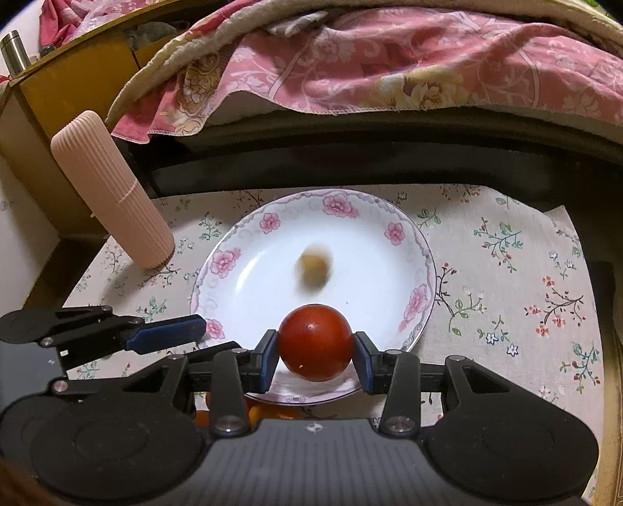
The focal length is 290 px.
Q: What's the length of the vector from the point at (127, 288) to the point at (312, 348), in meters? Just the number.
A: 0.275
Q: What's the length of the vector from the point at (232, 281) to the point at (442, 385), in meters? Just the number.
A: 0.195
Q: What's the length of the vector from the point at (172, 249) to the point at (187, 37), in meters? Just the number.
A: 0.244
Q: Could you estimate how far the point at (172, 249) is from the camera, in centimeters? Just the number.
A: 30.1
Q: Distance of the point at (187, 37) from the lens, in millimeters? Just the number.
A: 215
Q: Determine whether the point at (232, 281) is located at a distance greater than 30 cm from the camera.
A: No
